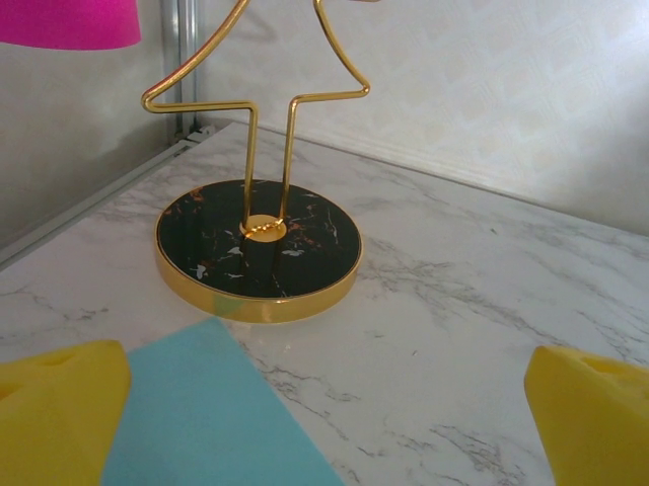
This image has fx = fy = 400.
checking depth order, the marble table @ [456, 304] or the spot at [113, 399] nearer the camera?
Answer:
Comparing the marble table @ [456, 304] with the spot at [113, 399], the nearer to the camera is the spot at [113, 399].
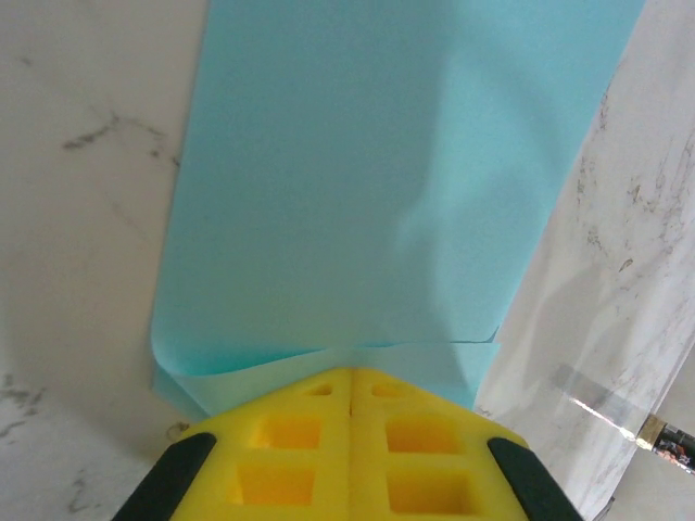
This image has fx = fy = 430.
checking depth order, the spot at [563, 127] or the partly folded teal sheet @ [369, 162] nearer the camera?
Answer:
Comparing the spot at [563, 127] with the partly folded teal sheet @ [369, 162], the nearer to the camera is the partly folded teal sheet @ [369, 162].
